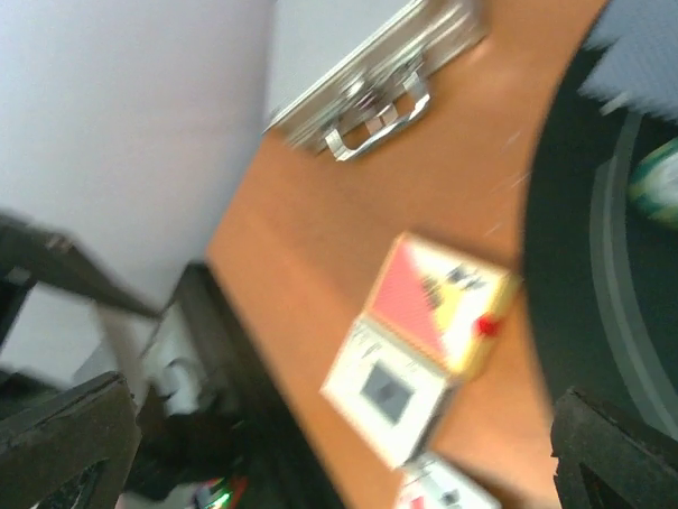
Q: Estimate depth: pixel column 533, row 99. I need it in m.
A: 0.287
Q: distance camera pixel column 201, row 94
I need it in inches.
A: 21.8
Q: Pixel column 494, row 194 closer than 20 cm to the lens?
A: no
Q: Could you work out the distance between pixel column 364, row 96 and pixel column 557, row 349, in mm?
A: 254
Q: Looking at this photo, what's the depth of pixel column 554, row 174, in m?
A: 0.261
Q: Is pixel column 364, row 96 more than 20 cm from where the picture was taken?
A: yes
